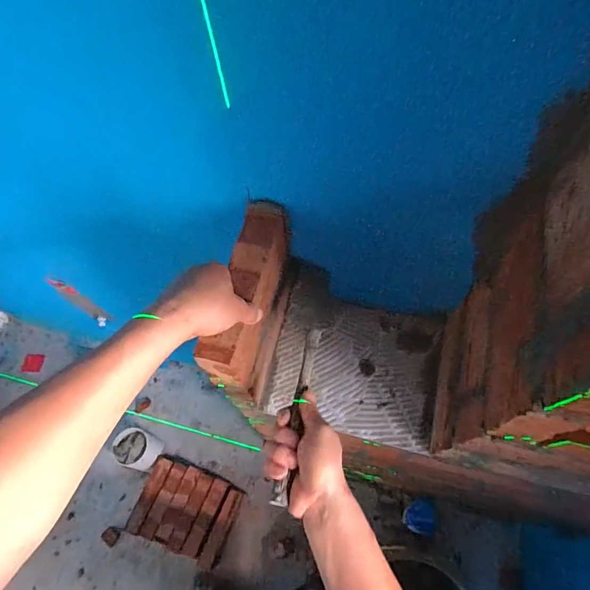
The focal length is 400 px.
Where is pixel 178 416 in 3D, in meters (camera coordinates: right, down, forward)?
(-0.429, 0.446, 1.451)

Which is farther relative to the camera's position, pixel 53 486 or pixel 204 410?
pixel 204 410

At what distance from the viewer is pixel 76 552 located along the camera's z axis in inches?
50.11

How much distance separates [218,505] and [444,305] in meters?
0.98

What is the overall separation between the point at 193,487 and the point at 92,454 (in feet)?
3.50

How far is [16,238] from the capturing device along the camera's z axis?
154.5 centimetres

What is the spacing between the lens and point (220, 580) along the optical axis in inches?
46.48

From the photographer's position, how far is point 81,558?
126.9cm

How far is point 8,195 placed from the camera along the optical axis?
142.6 centimetres

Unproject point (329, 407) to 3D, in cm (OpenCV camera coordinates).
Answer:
(5.4, 17.8, 62.6)

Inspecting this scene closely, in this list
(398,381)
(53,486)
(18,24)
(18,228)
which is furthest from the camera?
(18,228)

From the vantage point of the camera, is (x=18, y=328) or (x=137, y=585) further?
(x=18, y=328)

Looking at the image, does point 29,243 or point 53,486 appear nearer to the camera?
point 53,486

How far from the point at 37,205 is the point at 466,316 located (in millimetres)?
1572

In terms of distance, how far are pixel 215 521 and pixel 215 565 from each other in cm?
12.2

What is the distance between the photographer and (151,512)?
48.45 inches

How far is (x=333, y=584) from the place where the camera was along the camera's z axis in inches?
15.03

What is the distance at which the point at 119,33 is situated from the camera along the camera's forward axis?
0.98 meters

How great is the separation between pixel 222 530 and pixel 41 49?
1.44 meters

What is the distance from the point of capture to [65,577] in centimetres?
124.2

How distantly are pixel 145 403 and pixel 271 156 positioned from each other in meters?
0.98

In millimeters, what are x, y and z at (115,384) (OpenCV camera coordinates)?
(-140, 70, 309)

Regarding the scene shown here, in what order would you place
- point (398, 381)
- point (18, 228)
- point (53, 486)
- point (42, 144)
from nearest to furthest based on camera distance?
point (53, 486) → point (398, 381) → point (42, 144) → point (18, 228)
